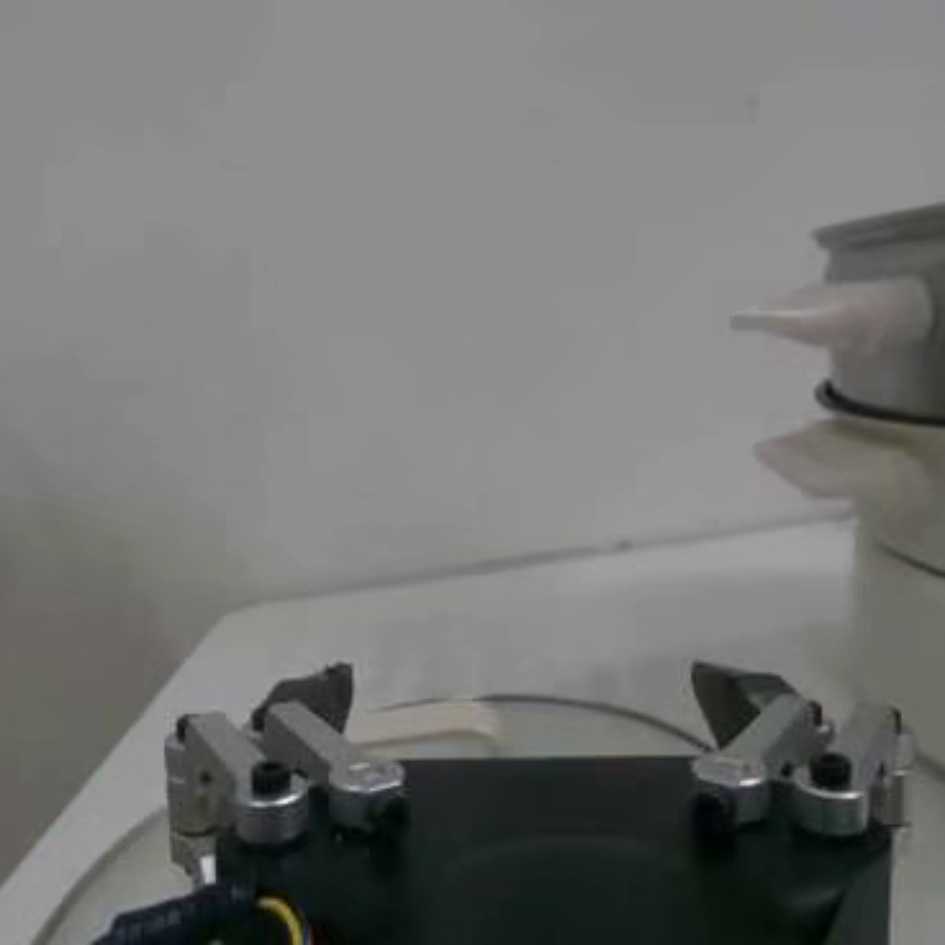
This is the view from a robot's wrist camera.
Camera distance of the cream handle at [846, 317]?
Somewhere near 29.4 cm.
